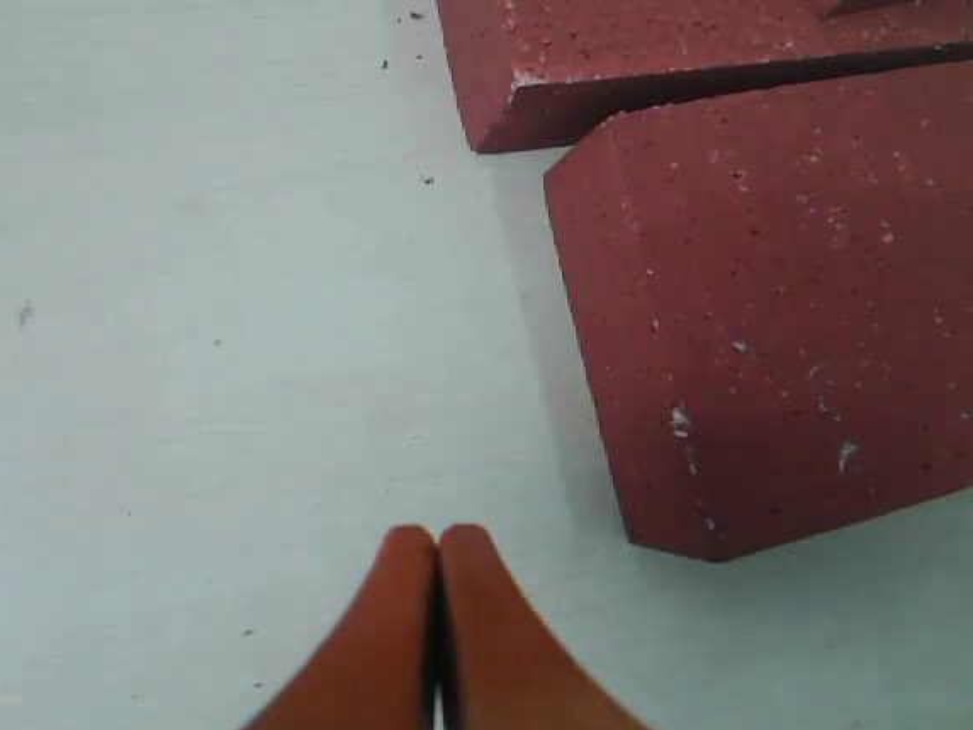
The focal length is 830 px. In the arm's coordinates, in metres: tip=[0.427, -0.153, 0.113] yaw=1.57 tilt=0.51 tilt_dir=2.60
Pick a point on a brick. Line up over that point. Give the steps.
Brick: at (766, 245)
Spot straight below the gripper: (314, 511)
Gap right in the picture ≈ 0.112 m
Gap up in the picture ≈ 0.072 m
Picture right, in the arm's axes = (cos(yaw), sin(yaw)) = (cos(1.57), sin(1.57)) = (0.001, 1.000)
Picture up, in the arm's axes = (-sin(yaw), cos(yaw)) = (-1.000, 0.001)
Move = gap right * picture right + gap up * picture up = 0.112 * (0.001, 1.000) + 0.072 * (-1.000, 0.001) = (-0.072, 0.112) m
New position = tip + move = (0.427, -0.153) + (-0.072, 0.112) = (0.355, -0.041) m
Length of the move = sqrt((-0.072)^2 + 0.112^2) = 0.133 m
Lined up already (within 0.02 m)? 0.133 >= 0.02, so no
